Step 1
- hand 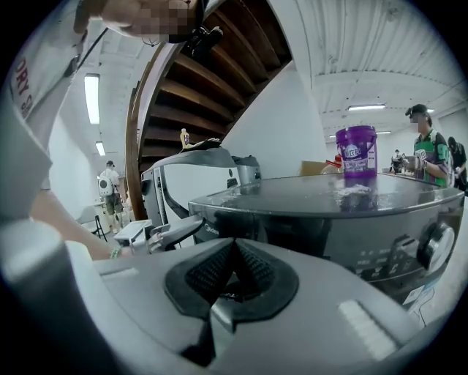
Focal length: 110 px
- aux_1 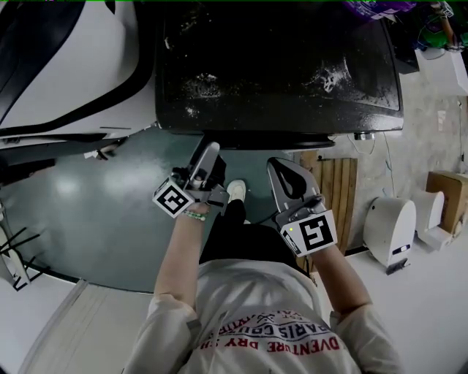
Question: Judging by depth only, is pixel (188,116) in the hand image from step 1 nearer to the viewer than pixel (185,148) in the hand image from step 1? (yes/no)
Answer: no

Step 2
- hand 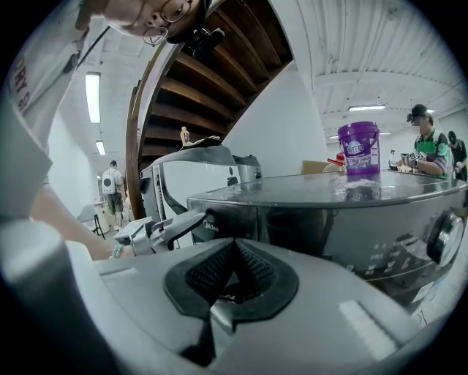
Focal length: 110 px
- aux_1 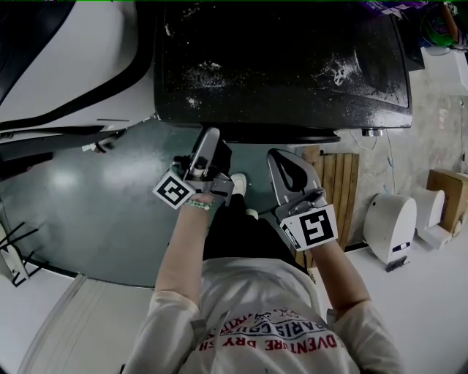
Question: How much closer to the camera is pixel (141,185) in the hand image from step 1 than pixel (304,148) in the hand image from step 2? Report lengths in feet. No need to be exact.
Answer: 2 ft

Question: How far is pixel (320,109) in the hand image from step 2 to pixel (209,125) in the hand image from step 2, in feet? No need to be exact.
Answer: approx. 11 ft

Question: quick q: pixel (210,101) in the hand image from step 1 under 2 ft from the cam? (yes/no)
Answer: no

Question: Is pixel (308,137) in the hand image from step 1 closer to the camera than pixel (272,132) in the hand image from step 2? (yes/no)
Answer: yes

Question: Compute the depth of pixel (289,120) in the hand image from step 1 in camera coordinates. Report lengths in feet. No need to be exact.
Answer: approx. 4 ft

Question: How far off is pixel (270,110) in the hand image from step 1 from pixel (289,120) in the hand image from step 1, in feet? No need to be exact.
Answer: approx. 1 ft

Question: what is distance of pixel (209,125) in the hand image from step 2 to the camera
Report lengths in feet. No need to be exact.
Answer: approx. 5 ft

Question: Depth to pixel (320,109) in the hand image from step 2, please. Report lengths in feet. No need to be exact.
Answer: approx. 8 ft

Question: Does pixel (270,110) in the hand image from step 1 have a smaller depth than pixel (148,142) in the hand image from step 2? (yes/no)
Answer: no

